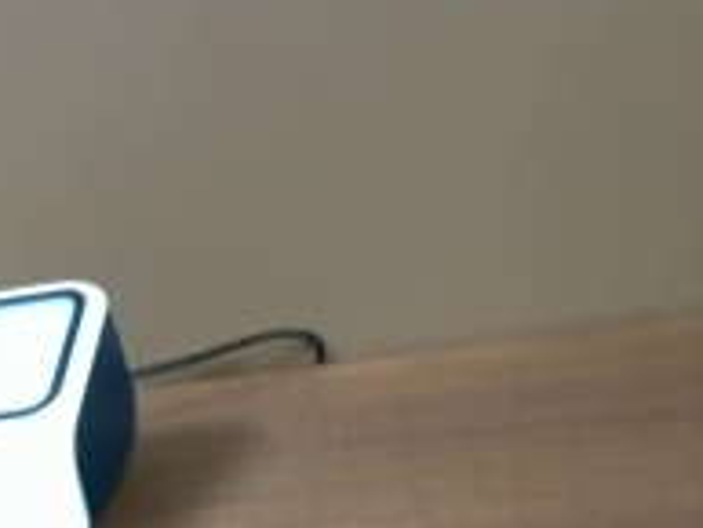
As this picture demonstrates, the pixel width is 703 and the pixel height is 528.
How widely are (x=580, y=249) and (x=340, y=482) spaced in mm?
186

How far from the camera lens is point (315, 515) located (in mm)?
501

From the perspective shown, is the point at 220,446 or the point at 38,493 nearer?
the point at 38,493

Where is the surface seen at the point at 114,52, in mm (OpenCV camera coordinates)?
(-116, -103, 607)

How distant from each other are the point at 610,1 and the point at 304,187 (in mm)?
178

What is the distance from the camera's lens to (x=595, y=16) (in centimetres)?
57.1

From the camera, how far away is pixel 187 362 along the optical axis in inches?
26.12

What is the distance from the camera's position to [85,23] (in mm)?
604

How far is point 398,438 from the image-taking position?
1.803ft

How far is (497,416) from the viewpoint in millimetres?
549

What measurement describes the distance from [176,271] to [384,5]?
0.593ft

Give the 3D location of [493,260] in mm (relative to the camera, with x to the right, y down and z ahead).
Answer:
(76, -1, 622)

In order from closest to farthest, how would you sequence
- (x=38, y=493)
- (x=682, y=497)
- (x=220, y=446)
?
1. (x=682, y=497)
2. (x=38, y=493)
3. (x=220, y=446)

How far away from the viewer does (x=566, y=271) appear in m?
0.619

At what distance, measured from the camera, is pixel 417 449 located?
1.764 feet

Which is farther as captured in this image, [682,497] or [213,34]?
[213,34]

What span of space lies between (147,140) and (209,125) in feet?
0.110

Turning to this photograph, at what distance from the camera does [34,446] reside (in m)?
0.490

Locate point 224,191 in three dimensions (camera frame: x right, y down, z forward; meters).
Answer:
(-0.065, -0.037, 0.627)

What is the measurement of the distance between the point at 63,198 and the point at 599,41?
0.943 ft

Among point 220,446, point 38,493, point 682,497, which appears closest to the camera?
point 682,497

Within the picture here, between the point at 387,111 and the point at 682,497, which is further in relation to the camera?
the point at 387,111

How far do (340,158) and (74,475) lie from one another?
0.216 m
